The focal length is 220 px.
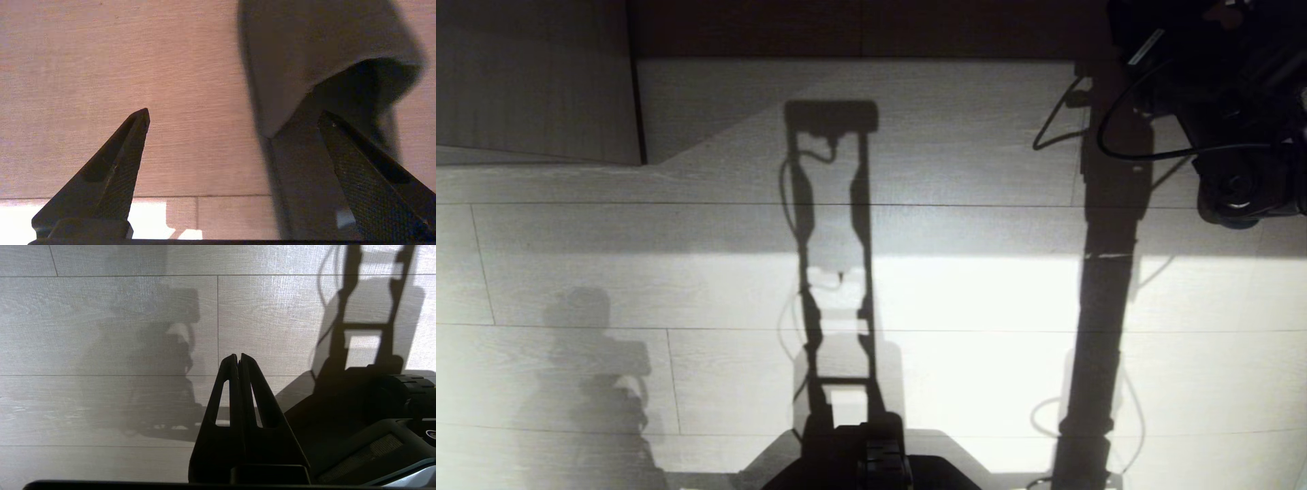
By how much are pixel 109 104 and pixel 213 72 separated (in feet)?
0.331

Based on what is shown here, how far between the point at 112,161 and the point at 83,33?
0.660 feet

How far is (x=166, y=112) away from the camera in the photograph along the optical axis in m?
0.197

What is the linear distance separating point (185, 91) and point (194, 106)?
0.64 inches

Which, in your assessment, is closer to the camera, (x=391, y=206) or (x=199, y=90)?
(x=391, y=206)

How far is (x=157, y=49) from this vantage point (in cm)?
20.8

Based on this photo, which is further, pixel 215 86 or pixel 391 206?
pixel 215 86

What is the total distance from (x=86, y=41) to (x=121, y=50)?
0.134 feet

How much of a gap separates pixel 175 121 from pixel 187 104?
0.062 ft

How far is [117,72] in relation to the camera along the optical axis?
0.682ft

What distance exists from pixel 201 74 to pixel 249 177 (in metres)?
0.101

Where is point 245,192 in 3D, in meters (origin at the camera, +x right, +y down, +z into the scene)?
(0.022, 0.057, 0.180)

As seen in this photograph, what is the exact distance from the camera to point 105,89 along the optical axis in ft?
0.676

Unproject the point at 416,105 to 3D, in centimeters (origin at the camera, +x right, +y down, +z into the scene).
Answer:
(16.5, -1.4, 18.1)

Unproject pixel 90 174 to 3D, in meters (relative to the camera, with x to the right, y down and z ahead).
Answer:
(-0.044, 0.018, 0.075)

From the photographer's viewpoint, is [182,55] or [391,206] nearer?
[391,206]

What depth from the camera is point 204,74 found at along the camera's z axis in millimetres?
201

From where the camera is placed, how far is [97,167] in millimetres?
78

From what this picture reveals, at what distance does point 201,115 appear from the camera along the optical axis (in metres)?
0.195

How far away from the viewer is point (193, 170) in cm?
18.7

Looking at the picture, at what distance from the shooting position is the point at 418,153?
172mm
